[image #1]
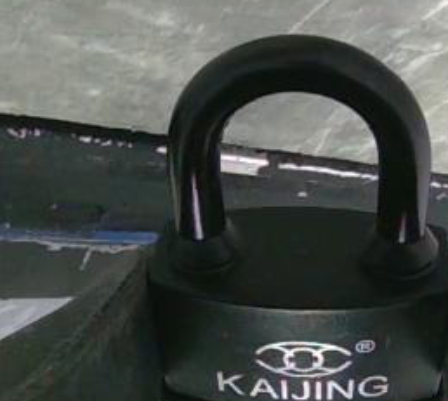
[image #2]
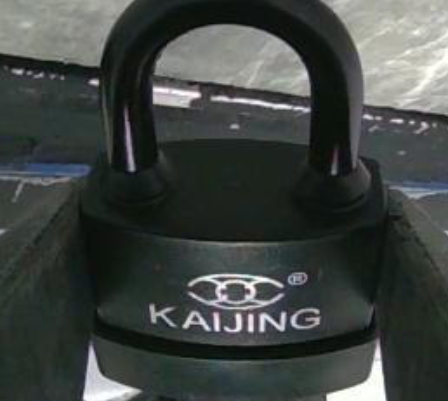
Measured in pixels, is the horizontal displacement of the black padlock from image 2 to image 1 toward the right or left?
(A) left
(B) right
B
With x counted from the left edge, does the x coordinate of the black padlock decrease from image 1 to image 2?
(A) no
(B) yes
B
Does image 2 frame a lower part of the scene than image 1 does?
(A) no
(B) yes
B
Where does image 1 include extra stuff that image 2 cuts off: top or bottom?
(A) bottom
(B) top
B
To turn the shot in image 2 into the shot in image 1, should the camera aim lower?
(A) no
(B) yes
A
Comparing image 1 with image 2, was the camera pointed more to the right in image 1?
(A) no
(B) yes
A
